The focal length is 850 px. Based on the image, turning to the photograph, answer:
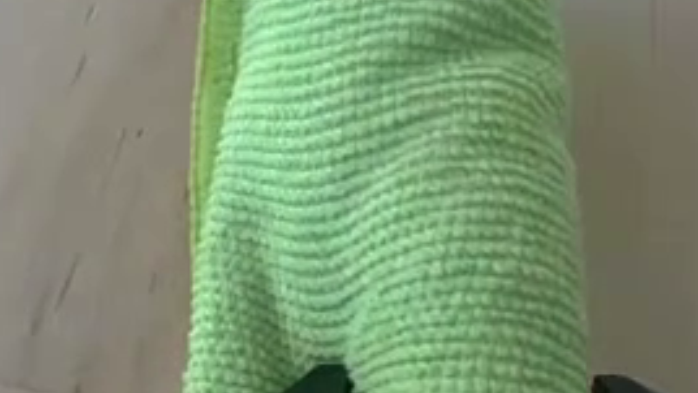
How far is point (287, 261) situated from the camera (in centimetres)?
11.2

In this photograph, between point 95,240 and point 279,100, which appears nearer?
point 279,100

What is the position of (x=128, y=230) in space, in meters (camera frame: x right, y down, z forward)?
(-0.037, 0.006, 0.147)

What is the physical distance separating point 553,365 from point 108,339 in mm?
76

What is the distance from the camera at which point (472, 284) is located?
0.099m

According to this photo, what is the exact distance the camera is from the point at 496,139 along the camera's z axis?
108mm

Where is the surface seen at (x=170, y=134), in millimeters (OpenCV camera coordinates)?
(-32, -11, 156)

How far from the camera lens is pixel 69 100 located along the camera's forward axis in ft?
0.523

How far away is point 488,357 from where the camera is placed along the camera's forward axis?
0.310ft

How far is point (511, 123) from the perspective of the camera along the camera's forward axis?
0.109 meters

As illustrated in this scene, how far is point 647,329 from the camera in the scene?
0.134 m

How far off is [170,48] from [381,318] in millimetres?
85

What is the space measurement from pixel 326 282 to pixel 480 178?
2.4cm

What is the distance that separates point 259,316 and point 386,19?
0.141 ft

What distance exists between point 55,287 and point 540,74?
0.280ft

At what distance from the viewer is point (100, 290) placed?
142 millimetres

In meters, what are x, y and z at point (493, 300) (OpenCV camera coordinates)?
(0.017, 0.012, 0.098)

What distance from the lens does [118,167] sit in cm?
15.3
